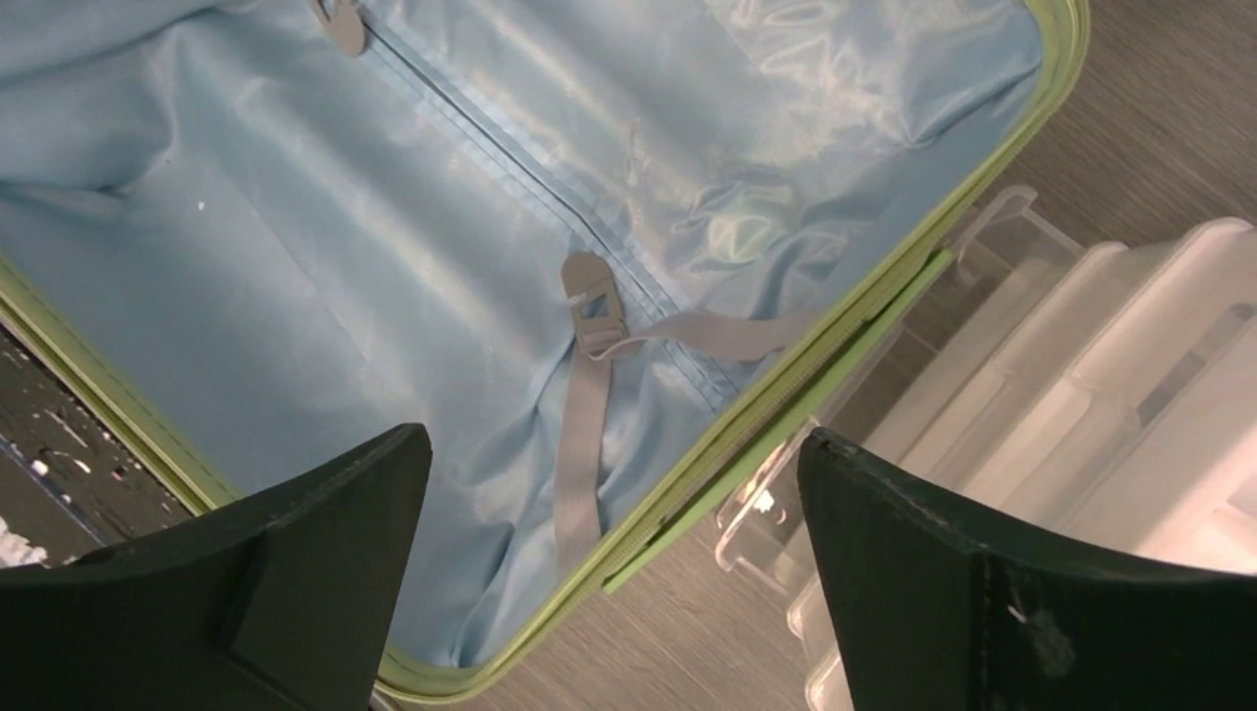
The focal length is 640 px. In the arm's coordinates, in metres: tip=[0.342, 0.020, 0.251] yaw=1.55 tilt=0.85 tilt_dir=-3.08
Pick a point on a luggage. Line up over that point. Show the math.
Luggage: pixel (547, 228)
Spot straight below the gripper: (647, 388)
Offset right in the image ≈ -0.061 m
Offset up in the image ≈ 0.093 m
Image right, in the arm's axes = (cos(yaw), sin(yaw)) = (cos(1.55), sin(1.55)) = (0.021, 1.000)
Image up, in the arm's axes = (-sin(yaw), cos(yaw)) = (-1.000, 0.021)
Move = offset right × image right + offset up × image up = -0.061 × (0.021, 1.000) + 0.093 × (-1.000, 0.021) = (-0.094, -0.059) m
Target = tip + move = (0.342, 0.020) + (-0.094, -0.059) = (0.248, -0.039) m
Length of the move = √((-0.094)² + (-0.059)²) = 0.111 m
Already lined up (within 0.02 m)? 0.111 ≥ 0.02, so no
